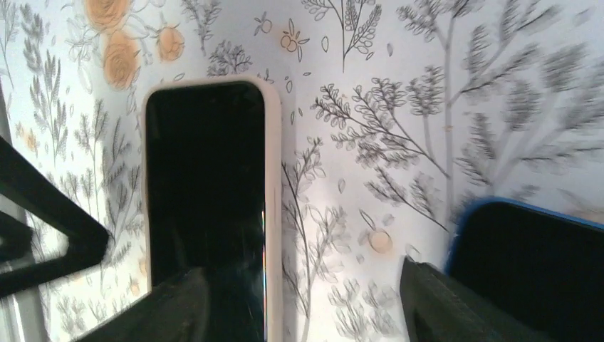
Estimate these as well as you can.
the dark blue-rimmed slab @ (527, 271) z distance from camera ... 10.2 centimeters
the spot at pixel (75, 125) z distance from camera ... 19.5 centimeters
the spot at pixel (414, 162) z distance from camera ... 12.0 centimeters
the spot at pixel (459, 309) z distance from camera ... 6.5 centimeters
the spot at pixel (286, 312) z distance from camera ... 14.6 centimeters
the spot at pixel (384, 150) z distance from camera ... 12.5 centimeters
